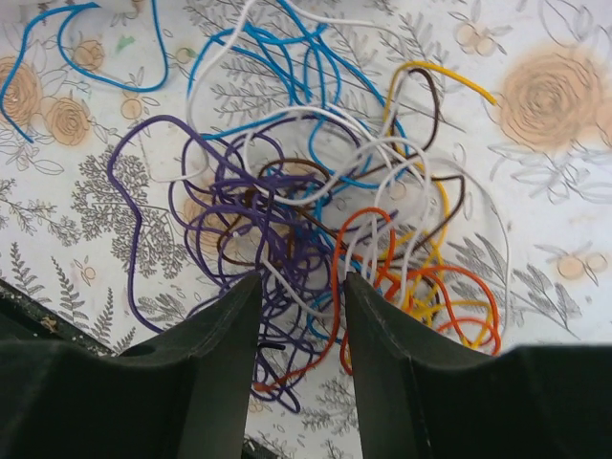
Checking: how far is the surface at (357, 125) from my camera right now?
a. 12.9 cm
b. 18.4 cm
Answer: b. 18.4 cm
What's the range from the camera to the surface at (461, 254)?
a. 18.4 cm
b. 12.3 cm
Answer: a. 18.4 cm
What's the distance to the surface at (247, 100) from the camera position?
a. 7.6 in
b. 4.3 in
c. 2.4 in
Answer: a. 7.6 in
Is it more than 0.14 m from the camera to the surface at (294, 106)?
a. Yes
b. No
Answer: a. Yes
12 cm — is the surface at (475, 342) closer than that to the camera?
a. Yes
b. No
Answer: b. No
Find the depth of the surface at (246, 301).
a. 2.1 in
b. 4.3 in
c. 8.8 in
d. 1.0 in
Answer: b. 4.3 in
